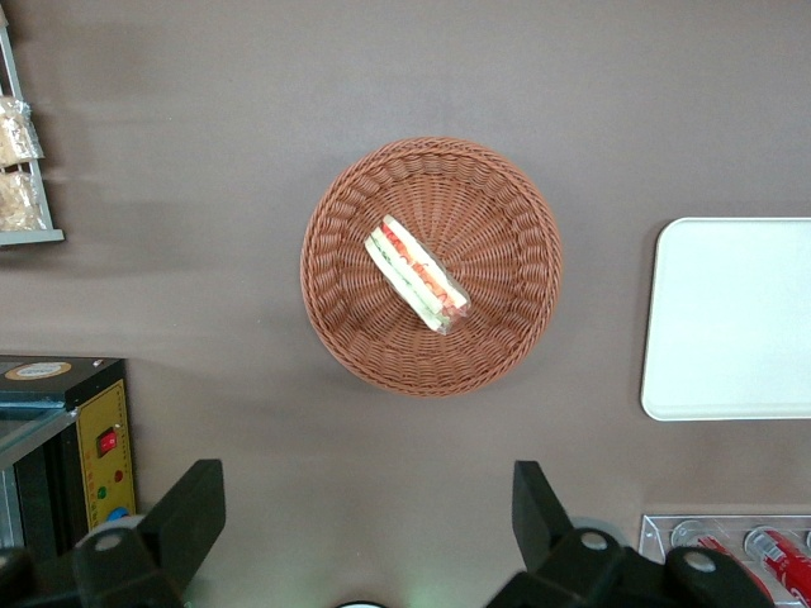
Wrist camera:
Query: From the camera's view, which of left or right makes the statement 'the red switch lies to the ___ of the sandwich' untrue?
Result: Right.
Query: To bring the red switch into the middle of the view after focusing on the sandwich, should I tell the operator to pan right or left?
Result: Left.
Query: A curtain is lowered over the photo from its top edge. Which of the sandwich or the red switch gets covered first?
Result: The sandwich.
